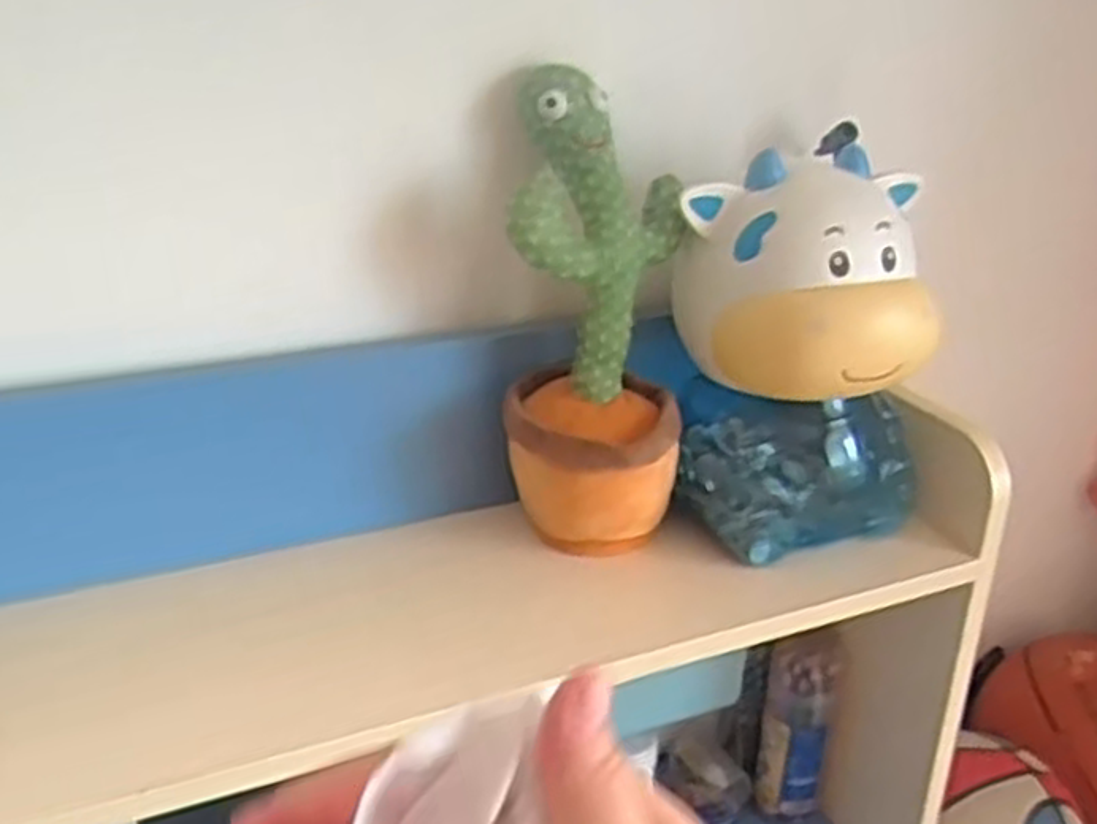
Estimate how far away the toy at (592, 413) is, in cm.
69.7
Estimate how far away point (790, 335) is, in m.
0.657
